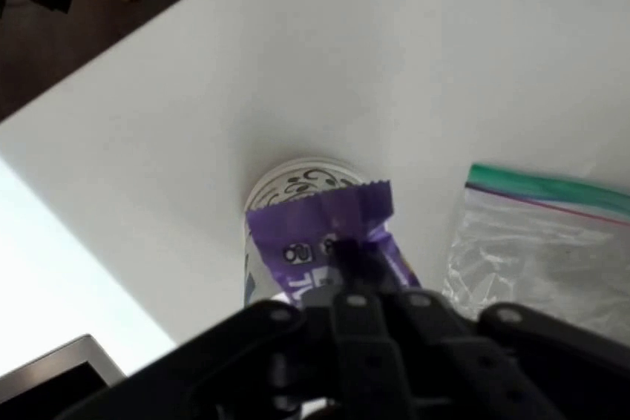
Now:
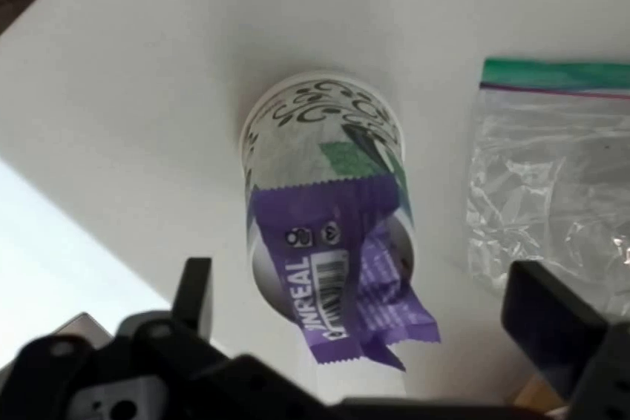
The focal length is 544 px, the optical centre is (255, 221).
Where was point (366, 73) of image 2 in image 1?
[367, 162]
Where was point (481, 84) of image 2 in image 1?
[466, 184]
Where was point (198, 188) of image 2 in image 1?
[207, 240]
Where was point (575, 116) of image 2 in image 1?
[543, 223]
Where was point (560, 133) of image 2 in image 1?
[529, 235]
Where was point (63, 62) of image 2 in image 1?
[102, 118]
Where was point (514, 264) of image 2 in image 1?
moved
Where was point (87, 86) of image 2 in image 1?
[120, 141]
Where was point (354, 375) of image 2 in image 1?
hidden
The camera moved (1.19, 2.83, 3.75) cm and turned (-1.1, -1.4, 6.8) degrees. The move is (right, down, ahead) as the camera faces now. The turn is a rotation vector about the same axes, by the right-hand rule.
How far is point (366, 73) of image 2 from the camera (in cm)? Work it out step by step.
Same point in image 1: (367, 162)
Lens distortion: small
With the camera's turn undone = (367, 162) rotated by (1.1, 1.4, -6.8) degrees = (373, 137)
Shift in y = 137 - 73 = 64 px
Pixels from centre = 137 - 221 = -84 px
Depth = (focal length * move down - pixels from centre * move ahead) / shift = (544 * 2.83 - (-84) * 3.75) / 64 = (1539.52 - (-315)) / 64 = 1854.52 / 64 = 29.0 cm
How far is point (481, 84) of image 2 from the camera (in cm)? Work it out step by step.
Same point in image 1: (466, 184)
Lens distortion: small
With the camera's turn undone = (466, 184) rotated by (1.1, 1.4, -6.8) degrees = (475, 147)
Shift in y = 147 - 84 = 63 px
Pixels from centre = 147 - 221 = -74 px
Depth = (focal length * move down - pixels from centre * move ahead) / shift = (544 * 2.83 - (-74) * 3.75) / 63 = (1539.52 - (-277.5)) / 63 = 1817.02 / 63 = 28.8 cm
